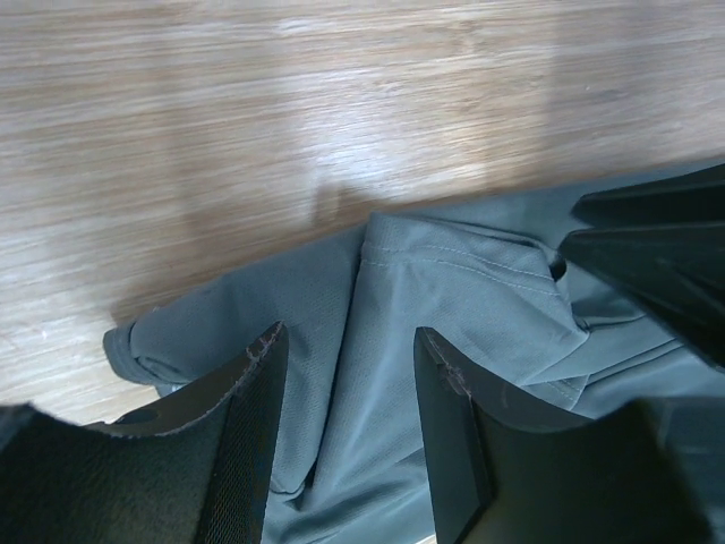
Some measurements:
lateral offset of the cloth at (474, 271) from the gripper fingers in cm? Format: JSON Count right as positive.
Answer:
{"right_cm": 5.2}
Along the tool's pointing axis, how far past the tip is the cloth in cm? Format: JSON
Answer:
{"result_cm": 4.2}
